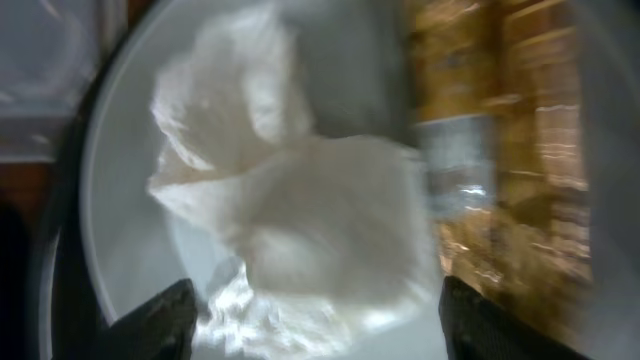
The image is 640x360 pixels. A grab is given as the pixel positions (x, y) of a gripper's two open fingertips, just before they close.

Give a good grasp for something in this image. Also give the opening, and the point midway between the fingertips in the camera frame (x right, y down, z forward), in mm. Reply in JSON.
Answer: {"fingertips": [[70, 219], [161, 231]], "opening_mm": 42, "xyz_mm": [-79, 17, 123]}

